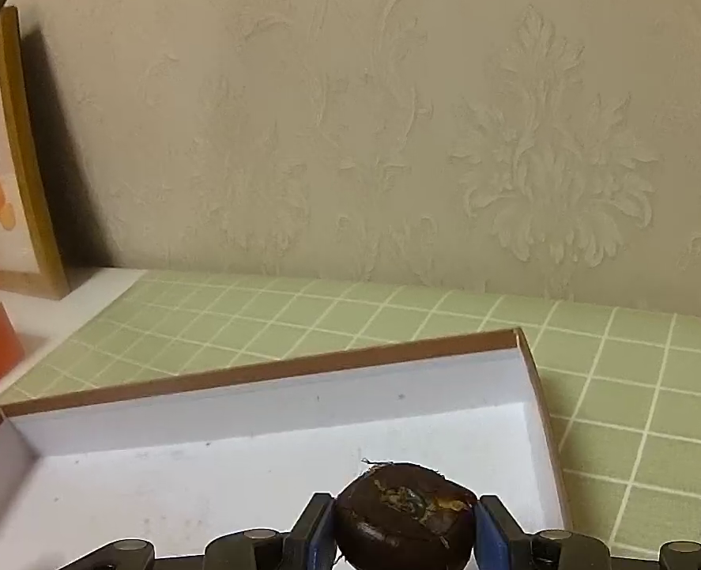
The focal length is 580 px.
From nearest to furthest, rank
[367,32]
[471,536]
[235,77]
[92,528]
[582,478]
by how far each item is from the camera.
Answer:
[471,536] → [582,478] → [92,528] → [367,32] → [235,77]

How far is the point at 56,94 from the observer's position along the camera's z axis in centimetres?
60.6

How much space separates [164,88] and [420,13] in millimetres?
263

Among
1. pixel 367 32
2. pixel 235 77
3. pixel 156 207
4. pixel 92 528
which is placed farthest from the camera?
pixel 156 207

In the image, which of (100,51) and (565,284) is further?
(100,51)

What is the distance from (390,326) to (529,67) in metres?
0.186

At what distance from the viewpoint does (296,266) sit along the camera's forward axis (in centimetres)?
51.9

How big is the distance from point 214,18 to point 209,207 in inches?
7.14

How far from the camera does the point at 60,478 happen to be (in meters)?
0.327

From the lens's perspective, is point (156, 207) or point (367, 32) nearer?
point (367, 32)

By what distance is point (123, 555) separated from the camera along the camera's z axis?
0.084m

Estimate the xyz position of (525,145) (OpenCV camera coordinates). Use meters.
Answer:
(0.108, -0.091, 0.358)

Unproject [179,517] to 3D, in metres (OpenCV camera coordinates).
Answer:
(-0.088, 0.114, 0.274)

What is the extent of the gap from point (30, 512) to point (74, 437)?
2.24 inches

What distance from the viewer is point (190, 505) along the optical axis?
28.0 cm

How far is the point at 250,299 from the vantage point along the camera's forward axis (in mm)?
466

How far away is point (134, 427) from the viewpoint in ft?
1.074

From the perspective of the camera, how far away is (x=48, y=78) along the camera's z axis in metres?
0.602

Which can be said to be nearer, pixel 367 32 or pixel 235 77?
pixel 367 32

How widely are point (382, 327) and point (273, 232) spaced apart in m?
0.178

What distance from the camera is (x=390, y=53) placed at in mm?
378

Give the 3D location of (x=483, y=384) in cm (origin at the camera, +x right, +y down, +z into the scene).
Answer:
(6.5, 4.9, 28.4)
